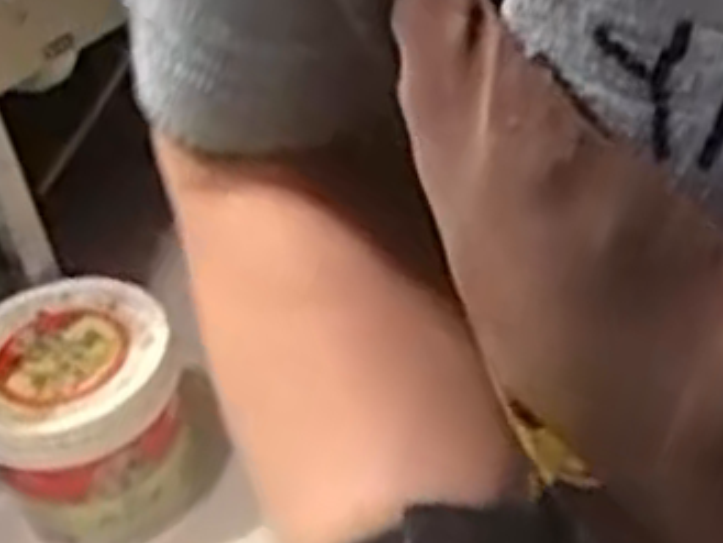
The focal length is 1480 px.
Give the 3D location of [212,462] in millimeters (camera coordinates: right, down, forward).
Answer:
(-171, 220, 1735)

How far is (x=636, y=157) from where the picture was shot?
0.849 feet

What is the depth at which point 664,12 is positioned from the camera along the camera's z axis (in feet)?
0.791

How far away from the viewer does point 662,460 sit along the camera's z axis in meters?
0.283

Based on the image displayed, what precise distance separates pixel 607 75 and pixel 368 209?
15.0 cm

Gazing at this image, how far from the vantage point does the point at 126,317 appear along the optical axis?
165.1 cm

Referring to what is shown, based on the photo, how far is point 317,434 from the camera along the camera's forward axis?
385 millimetres

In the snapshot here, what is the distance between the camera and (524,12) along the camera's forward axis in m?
0.256

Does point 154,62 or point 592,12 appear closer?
point 592,12

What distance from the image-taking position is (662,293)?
264 mm

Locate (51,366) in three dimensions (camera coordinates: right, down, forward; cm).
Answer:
(-32.5, 9.9, 160.1)

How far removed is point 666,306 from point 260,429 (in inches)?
6.09

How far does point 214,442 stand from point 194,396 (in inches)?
3.15

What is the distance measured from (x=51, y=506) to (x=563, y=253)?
55.49 inches

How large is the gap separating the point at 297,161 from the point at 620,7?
0.159 meters

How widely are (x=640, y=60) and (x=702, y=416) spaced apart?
0.069m

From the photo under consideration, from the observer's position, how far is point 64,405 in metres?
1.548

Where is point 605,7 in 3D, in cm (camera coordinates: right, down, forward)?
(4.1, -4.4, 24.4)

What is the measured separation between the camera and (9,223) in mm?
1672
